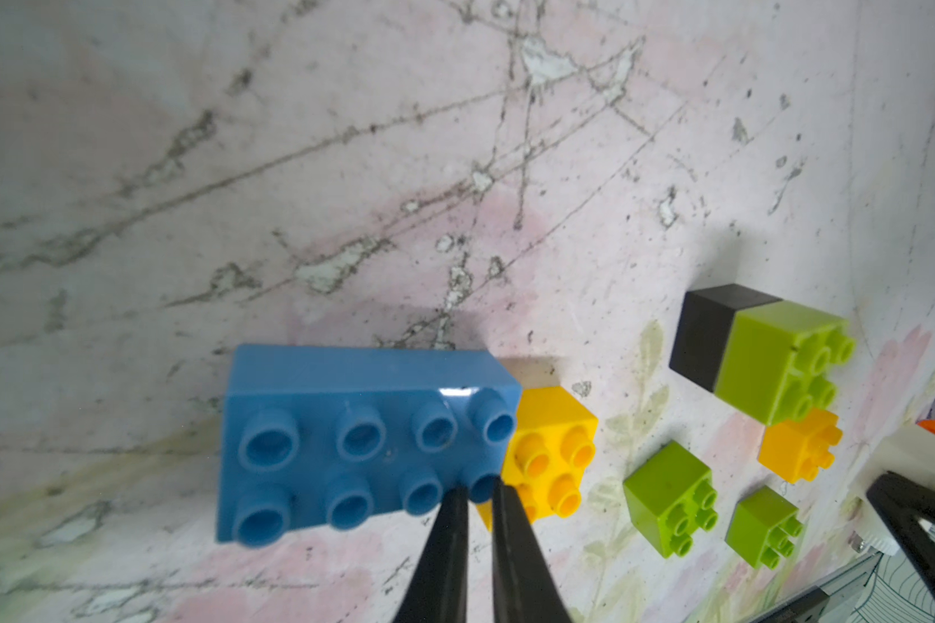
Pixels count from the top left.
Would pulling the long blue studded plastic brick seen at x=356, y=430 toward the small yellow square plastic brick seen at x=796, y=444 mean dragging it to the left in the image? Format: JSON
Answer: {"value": "no"}
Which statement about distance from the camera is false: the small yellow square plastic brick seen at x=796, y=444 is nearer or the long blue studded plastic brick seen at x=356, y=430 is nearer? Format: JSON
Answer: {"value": "the small yellow square plastic brick is nearer"}
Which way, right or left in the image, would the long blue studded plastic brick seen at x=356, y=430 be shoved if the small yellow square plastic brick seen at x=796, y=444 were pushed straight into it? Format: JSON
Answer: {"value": "left"}
